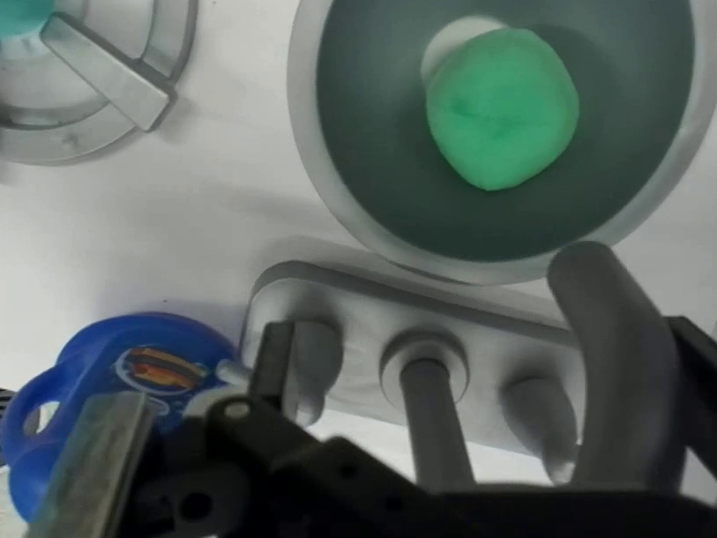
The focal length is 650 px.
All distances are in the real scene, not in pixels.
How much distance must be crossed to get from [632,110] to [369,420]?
0.175 m

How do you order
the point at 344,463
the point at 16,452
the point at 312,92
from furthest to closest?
the point at 312,92 > the point at 16,452 > the point at 344,463

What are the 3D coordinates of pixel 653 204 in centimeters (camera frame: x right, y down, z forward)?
(12.0, -2.6, 26.3)

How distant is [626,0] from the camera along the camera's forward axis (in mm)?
246

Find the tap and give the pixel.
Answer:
[619, 356]

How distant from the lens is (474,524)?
7.9cm

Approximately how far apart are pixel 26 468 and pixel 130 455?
4.73 inches

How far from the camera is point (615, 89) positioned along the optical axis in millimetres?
257

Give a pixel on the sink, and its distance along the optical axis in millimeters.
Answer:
(302, 100), 248 millimeters

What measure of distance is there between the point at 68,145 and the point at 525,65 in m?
0.178

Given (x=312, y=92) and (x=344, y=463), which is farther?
(x=312, y=92)

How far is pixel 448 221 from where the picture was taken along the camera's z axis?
0.270 metres

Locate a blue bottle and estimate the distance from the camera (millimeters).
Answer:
(86,368), 236 millimeters

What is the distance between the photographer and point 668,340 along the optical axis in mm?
141

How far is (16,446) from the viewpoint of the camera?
0.207m

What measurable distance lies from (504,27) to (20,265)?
0.222m

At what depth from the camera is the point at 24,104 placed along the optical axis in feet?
0.822

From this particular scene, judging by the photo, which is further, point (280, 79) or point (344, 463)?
point (280, 79)

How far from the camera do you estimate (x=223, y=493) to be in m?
0.113

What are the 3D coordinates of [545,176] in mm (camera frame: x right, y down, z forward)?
(78, -39, 271)
